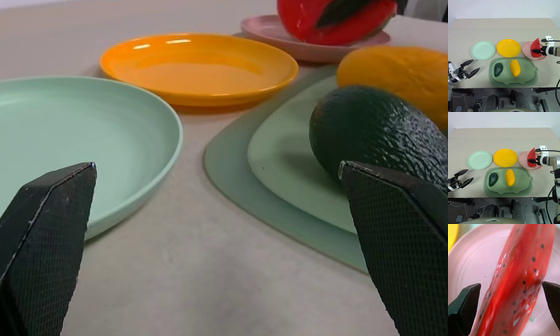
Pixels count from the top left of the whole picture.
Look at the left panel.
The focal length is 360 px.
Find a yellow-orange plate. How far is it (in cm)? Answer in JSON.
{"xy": [199, 66], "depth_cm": 37.3}
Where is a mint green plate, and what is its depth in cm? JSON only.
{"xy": [12, 150], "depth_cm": 22.1}
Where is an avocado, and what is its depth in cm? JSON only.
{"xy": [387, 146], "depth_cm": 16.0}
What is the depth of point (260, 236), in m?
0.163
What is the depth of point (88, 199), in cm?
9.7
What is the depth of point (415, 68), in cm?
23.0
